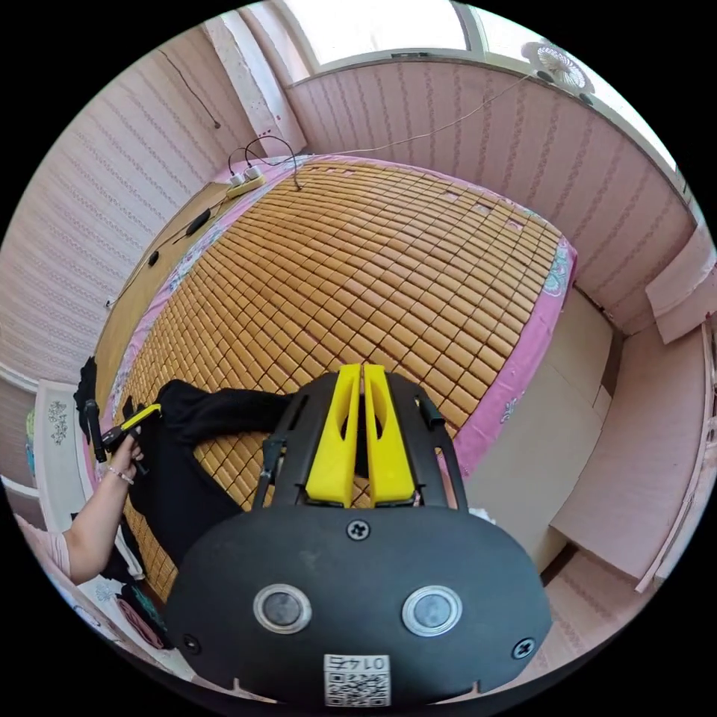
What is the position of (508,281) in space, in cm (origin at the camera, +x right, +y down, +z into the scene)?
(28.1, -15.7, 31.0)

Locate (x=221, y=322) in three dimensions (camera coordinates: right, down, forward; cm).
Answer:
(-33.5, -10.7, 44.4)

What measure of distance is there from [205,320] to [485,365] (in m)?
0.638

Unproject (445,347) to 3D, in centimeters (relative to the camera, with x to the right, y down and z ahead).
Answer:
(13.7, -2.8, 31.0)

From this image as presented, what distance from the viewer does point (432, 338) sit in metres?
0.318

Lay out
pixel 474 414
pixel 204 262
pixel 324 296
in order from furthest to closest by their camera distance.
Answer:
pixel 204 262, pixel 324 296, pixel 474 414

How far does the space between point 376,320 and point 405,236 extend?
0.212 metres

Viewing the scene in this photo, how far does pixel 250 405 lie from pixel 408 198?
59.1 cm

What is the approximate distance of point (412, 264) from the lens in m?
0.364

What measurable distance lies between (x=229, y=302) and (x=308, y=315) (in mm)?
244

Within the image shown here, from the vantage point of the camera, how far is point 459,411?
0.281 meters

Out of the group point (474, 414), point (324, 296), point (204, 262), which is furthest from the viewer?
point (204, 262)

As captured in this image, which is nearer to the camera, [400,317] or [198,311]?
[400,317]

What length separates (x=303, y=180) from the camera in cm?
55.2

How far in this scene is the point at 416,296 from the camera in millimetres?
344

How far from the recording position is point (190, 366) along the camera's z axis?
0.435m

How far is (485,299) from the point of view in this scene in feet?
1.028

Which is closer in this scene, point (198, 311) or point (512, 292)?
point (512, 292)

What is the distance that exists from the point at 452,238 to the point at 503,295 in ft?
0.527

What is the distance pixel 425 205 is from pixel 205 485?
31.50 inches

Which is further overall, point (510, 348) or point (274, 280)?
point (274, 280)

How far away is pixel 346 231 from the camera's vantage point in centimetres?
42.7

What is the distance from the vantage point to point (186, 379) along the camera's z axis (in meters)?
0.426
